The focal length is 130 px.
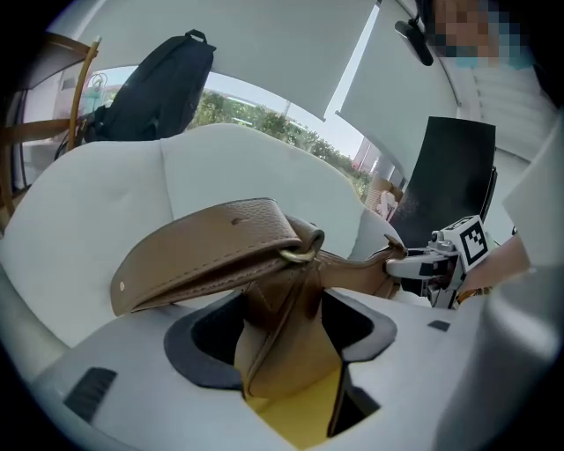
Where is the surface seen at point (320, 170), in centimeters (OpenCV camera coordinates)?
(8.5, -12.8, 29.1)

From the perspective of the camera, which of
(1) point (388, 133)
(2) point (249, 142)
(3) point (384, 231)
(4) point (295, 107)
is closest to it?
(2) point (249, 142)

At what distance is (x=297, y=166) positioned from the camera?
0.864 ft

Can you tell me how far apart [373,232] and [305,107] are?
0.609 meters

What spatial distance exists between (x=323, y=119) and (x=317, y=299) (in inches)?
29.81

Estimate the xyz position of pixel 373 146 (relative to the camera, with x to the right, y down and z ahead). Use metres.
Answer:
(0.529, -0.466, 0.632)

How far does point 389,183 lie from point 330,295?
0.869 metres

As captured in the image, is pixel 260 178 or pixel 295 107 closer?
pixel 260 178

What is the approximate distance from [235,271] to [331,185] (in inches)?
11.42

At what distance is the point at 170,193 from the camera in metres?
0.145

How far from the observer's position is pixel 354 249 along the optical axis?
0.323m

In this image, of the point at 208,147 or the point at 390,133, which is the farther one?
the point at 390,133

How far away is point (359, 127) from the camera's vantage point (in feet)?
1.766

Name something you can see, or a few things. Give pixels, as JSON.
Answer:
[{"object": "small brass ring", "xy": [300, 255]}, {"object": "wide flat leather strap", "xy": [204, 252]}]

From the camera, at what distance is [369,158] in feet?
2.528

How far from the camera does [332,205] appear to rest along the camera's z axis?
294 millimetres

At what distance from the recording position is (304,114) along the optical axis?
0.543m

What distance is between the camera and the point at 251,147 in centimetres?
21.7
